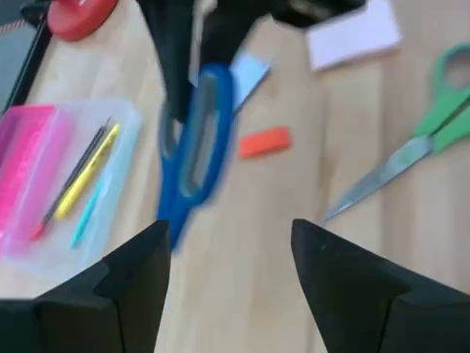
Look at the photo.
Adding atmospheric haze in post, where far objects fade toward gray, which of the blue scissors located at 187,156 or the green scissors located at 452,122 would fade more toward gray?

The green scissors

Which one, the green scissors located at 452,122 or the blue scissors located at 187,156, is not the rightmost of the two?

The blue scissors

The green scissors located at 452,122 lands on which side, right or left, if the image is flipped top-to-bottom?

Right

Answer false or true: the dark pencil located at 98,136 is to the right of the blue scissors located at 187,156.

False

